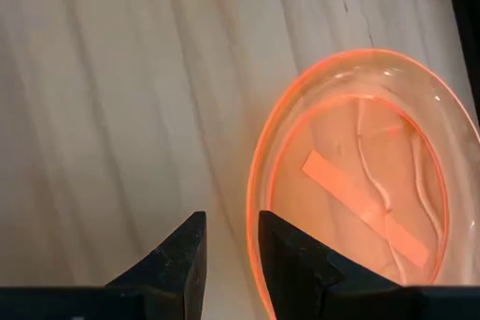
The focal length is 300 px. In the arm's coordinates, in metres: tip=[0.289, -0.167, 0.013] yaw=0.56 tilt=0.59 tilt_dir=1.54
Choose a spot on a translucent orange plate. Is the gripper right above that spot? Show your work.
Translucent orange plate: pixel (370, 169)
Going straight down, the gripper lands at: (212, 220)
Gap right in the image ≈ 0.091 m
Gap up in the image ≈ 0.026 m
Image right, in the arm's axes = (cos(yaw), sin(yaw)) = (cos(0.56), sin(0.56)) = (0.847, 0.531)
Image up, in the arm's axes = (-sin(yaw), cos(yaw)) = (-0.531, 0.847)
Move = gap right × image right + gap up × image up = 0.091 × (0.847, 0.531) + 0.026 × (-0.531, 0.847) = (0.063, 0.070) m
Goal = tip + move = (0.289, -0.167) + (0.063, 0.070) = (0.352, -0.097) m
Length of the move = √(0.063² + 0.070²) = 0.094 m
Lined up (within 0.02 m)? 0.094 ≥ 0.02, so no
